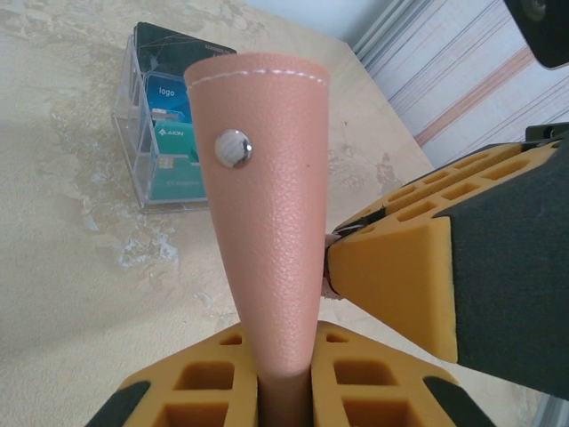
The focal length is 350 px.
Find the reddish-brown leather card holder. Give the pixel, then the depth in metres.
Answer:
[268, 223], 0.060 metres

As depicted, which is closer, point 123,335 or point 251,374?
point 251,374

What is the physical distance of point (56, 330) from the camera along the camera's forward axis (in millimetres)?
187

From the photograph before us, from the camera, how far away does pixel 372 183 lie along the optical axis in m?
0.487

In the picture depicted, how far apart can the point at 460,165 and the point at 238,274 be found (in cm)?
9.6

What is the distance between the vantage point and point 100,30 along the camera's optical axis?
0.333m

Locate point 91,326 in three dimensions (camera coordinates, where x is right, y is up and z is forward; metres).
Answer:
(-0.109, -0.067, 0.198)

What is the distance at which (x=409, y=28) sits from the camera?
2.431 feet

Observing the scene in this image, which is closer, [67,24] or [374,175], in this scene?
[67,24]

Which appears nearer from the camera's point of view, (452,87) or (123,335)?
(123,335)

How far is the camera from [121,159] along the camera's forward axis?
0.271 meters

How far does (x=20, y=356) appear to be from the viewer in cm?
17.3

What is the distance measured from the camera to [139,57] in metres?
0.253

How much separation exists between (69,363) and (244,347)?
15.8 centimetres

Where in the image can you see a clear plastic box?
(164, 133)

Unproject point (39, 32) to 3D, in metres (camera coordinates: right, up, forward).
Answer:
(-0.204, 0.151, 0.289)

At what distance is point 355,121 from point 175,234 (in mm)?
400

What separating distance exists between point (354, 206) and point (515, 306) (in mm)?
358

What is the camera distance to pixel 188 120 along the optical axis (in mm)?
274
